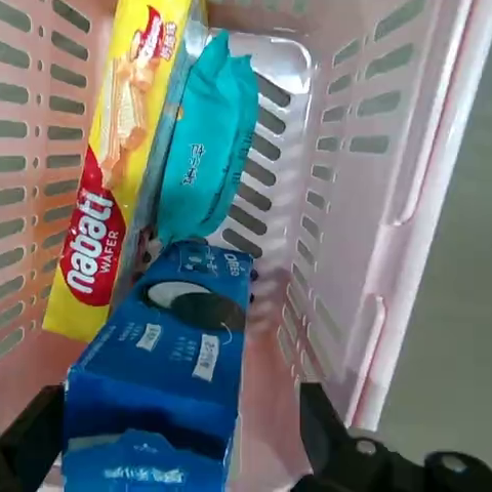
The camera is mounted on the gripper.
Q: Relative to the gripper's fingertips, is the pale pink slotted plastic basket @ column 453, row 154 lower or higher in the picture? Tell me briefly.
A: In the picture, the pale pink slotted plastic basket @ column 453, row 154 appears higher than the gripper's fingertips.
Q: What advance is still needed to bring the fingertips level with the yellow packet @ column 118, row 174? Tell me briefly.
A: Around 4.9 cm forward.
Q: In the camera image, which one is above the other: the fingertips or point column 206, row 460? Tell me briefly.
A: The fingertips appear above point column 206, row 460 in the camera image.
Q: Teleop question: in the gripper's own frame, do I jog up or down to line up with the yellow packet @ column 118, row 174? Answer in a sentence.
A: For pointing at the yellow packet @ column 118, row 174, the required vertical shift in the gripper's frame is up.
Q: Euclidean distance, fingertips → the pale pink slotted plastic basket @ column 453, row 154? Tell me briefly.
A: 12.6 cm.
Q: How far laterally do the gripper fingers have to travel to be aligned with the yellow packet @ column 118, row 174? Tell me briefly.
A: Around 3.6 cm to the left.
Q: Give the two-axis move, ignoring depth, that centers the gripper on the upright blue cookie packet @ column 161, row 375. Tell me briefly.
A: About 0.8 cm to the left and 1.2 cm up.
